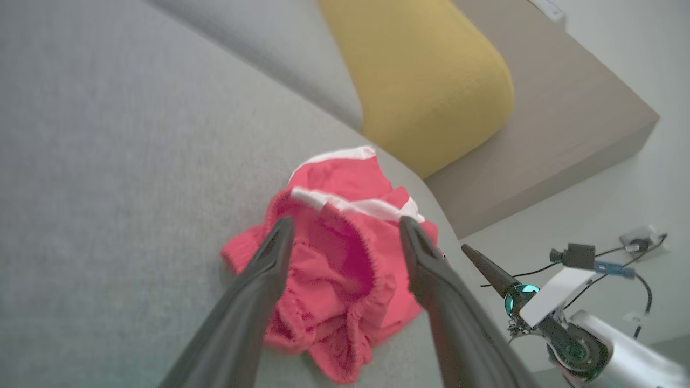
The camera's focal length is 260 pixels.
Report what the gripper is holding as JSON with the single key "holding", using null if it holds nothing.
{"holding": null}

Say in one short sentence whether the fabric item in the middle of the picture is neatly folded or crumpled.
It is crumpled in a loose heap.

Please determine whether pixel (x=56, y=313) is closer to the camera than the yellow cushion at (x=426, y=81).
yes

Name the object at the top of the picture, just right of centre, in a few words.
A yellow cushion

